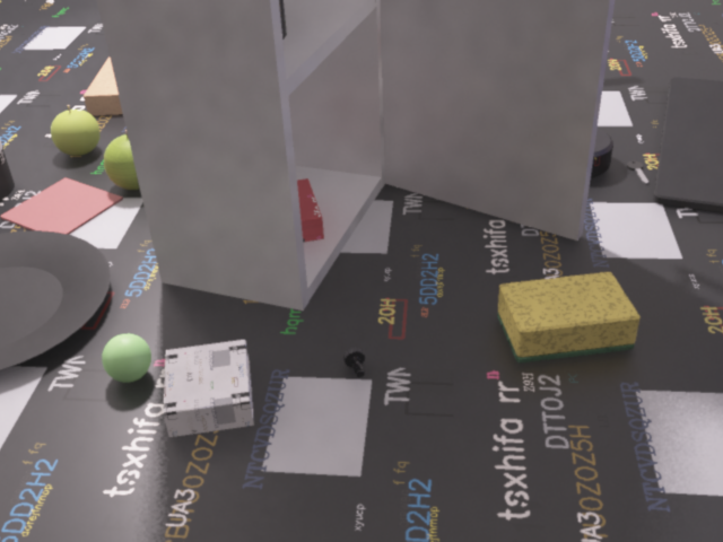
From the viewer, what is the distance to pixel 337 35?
0.78 meters

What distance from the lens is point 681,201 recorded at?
92.4cm

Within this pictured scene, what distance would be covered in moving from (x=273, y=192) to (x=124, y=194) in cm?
34.5

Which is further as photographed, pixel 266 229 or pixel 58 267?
pixel 58 267

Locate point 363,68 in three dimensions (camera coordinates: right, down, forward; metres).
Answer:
(0.002, -0.223, 0.910)

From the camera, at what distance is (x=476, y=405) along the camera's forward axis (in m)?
0.70

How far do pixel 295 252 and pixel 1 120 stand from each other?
66.7cm

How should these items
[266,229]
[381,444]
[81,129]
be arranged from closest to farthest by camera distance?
1. [381,444]
2. [266,229]
3. [81,129]

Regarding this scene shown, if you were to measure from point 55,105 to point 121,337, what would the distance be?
64.6 centimetres

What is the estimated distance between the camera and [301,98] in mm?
960

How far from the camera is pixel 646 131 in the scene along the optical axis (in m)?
1.08

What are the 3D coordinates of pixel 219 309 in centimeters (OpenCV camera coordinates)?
(-14.1, 3.9, 81.6)

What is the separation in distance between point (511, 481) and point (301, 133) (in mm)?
516

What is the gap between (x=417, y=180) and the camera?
0.96 meters

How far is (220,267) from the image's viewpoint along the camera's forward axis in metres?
0.81

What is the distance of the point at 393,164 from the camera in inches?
38.32

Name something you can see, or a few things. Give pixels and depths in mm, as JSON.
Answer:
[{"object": "ball", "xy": [127, 358], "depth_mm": 711}, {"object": "sponge", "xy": [566, 317], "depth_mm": 726}, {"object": "box", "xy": [207, 388], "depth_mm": 684}]
